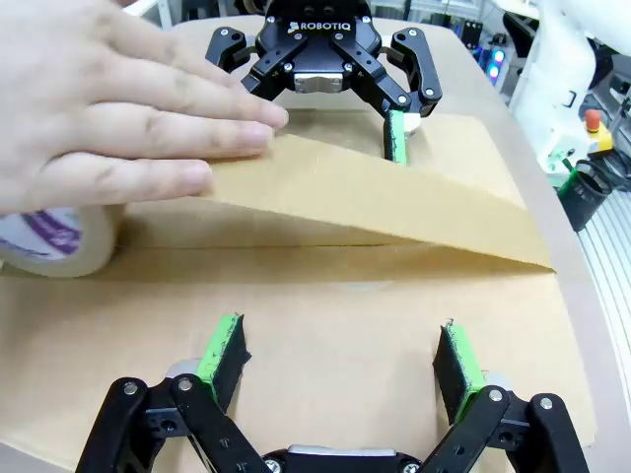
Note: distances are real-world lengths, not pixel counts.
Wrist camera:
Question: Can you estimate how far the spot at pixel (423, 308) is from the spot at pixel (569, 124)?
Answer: around 59 cm

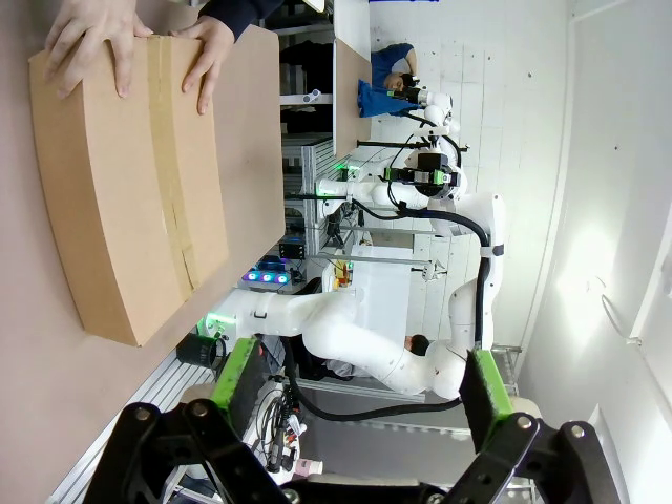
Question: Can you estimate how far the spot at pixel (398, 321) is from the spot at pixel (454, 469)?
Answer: around 140 cm

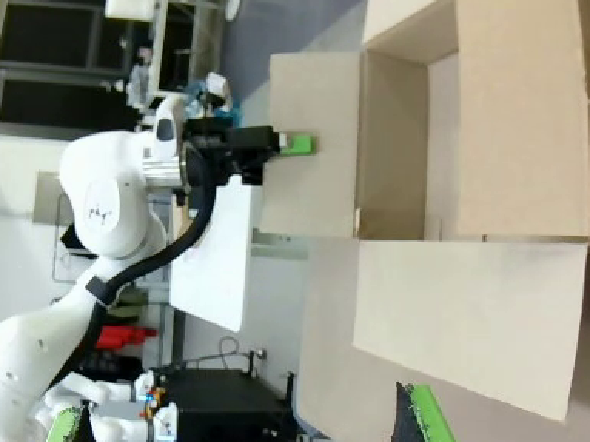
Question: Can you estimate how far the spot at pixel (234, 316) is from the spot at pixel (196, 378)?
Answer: around 150 cm

